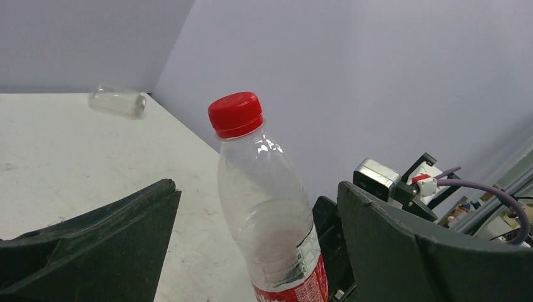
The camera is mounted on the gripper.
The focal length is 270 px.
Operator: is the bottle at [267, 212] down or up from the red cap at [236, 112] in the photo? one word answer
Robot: down
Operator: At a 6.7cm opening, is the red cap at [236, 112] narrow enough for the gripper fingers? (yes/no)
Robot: yes
